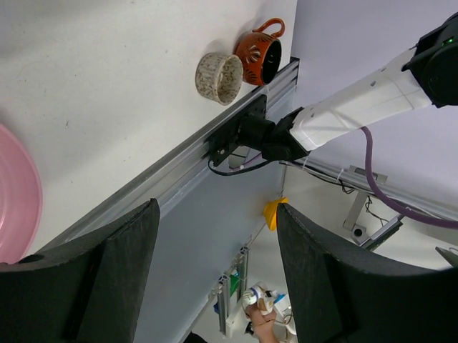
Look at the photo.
With pixel x growing to the right, is the gripper's x-coordinate larger or smaller than the mug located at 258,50's in the camera image?

Smaller.

When adding a border on one side to centre the plate located at 21,193, which side gets the border, left or right?

Left.

